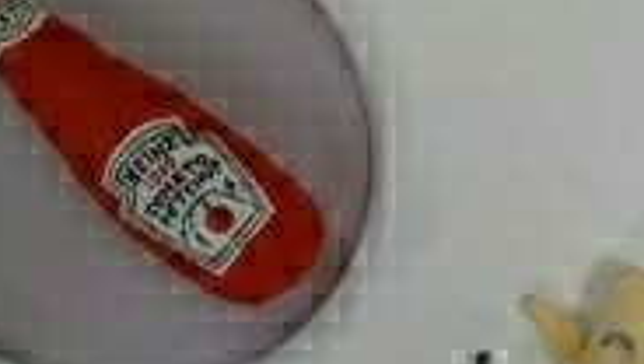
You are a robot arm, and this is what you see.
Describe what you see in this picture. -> A toy-like red ketchup bottle with a Heinz label lies on a round grey-looking plate on a pale surface, with part of a yellowish object in the lower right corner.
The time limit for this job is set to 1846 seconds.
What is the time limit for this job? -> 1846 seconds
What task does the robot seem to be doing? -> Moving toy food on or off a plate
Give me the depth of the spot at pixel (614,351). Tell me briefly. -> Approximately 21.2 inches.
